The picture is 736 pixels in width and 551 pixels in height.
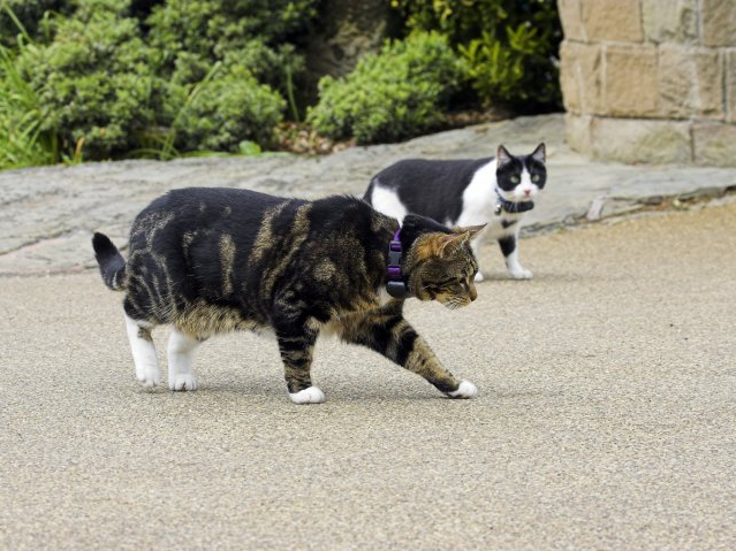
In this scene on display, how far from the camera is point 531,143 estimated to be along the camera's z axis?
11.1 m

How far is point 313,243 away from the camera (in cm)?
492

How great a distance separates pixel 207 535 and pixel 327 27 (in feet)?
33.3

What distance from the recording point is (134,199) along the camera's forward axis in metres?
9.61

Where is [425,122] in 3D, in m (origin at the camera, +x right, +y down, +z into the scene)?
(0.55, -1.46, 11.97)

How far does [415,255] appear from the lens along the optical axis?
4845 millimetres

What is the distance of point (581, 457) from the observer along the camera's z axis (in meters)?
4.24

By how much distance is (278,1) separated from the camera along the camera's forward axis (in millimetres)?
12618

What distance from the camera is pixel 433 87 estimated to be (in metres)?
11.9

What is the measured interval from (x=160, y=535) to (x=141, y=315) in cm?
175

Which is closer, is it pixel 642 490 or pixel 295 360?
pixel 642 490

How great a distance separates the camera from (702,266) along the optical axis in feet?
25.5

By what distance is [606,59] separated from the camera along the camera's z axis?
10.3m

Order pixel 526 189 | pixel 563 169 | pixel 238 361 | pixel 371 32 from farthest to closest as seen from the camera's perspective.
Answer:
pixel 371 32 > pixel 563 169 > pixel 526 189 > pixel 238 361

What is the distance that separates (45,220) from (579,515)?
6.30 metres

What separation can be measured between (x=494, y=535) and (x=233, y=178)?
6968 mm

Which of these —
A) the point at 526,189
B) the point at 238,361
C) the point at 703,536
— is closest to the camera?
the point at 703,536

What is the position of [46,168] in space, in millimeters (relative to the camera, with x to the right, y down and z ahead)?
(-2780, -927, 10861)

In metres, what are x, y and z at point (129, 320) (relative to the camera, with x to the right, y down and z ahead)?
(-1.00, 0.19, 5.25)

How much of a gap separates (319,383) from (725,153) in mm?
5707

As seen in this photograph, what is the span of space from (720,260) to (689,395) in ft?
10.1

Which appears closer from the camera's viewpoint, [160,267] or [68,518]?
[68,518]
